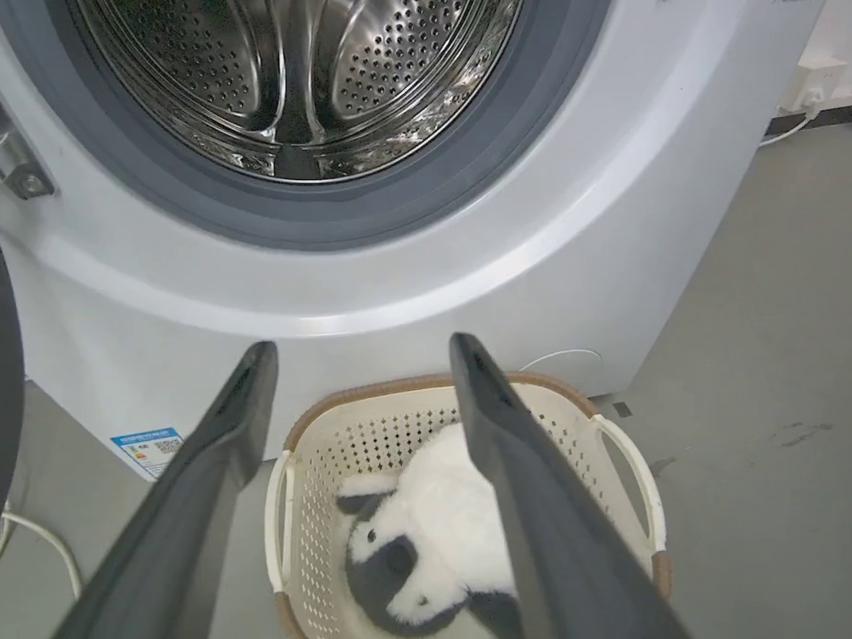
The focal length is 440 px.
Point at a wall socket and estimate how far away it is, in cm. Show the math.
Position in the image: (820, 69)
Endpoints: (799, 111), (826, 56)
Apparent size = sqrt((826 - 799)**2 + (111 - 56)**2) = 61 px
Actual size ~ 11.2 cm
Depth = focal length * actual size / apparent size = 440 * 11.2 / 61 = 80.8 cm
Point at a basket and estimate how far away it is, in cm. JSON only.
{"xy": [367, 425], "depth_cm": 48.1}
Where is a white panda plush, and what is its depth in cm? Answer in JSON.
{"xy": [427, 560], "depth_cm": 38.4}
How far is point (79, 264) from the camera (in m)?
0.32
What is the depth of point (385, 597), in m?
0.38
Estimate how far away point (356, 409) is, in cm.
46.0
